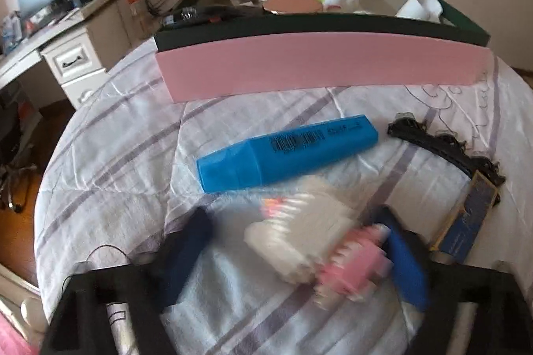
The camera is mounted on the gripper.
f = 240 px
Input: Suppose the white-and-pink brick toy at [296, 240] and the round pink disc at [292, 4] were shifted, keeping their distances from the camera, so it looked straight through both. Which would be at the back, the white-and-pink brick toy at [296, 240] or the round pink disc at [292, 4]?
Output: The round pink disc
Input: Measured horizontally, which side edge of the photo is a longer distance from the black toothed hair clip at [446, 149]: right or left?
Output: Left
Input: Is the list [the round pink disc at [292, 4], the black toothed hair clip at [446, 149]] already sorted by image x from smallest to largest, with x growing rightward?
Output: Yes
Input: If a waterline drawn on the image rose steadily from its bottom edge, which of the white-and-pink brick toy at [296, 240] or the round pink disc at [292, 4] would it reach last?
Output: The round pink disc
